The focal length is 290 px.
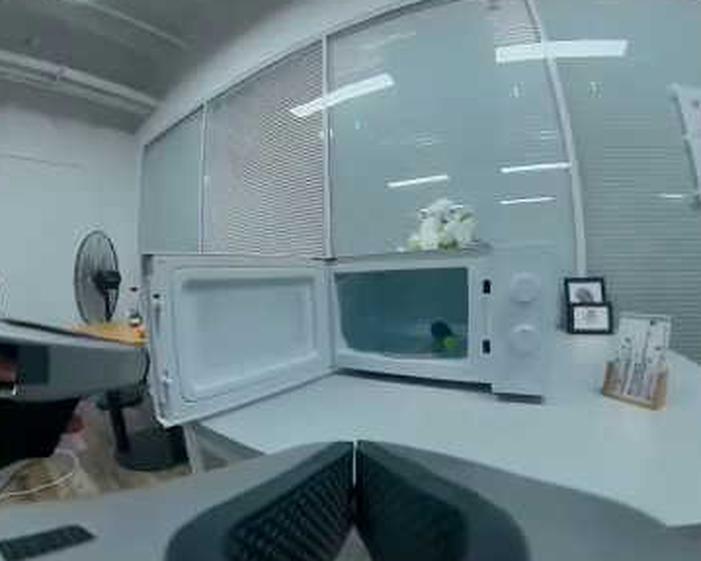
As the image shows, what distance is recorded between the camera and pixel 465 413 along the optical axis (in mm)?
396

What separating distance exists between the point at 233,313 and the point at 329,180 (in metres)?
1.13

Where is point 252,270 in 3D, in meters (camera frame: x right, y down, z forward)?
(-0.161, -0.017, 0.473)

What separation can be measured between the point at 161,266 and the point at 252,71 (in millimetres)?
1949

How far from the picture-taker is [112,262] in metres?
2.07

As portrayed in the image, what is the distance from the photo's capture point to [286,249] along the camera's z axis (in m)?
1.57

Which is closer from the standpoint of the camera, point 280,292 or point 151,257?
point 151,257

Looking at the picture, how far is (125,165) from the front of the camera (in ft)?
7.96

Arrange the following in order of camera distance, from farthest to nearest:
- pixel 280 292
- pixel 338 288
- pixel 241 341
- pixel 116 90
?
pixel 116 90
pixel 338 288
pixel 280 292
pixel 241 341

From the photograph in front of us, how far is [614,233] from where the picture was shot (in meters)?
0.87

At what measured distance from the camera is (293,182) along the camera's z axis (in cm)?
154.6

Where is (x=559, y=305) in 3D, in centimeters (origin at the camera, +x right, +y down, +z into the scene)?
(78.1, 8.7, 96.4)

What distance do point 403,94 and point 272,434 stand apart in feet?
4.69

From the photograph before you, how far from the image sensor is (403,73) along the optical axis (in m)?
1.24

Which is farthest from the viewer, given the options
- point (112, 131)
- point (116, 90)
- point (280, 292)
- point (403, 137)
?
point (112, 131)

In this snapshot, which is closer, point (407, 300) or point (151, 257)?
point (151, 257)

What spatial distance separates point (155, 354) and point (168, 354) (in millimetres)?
19

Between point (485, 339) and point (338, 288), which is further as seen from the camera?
point (338, 288)

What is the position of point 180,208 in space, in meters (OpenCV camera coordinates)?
(-1.317, -0.573, 2.094)

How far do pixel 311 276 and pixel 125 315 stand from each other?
8.832ft

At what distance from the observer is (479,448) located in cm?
30.1

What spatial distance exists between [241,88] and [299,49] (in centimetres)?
51.2

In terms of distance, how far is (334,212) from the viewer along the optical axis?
142.4 centimetres
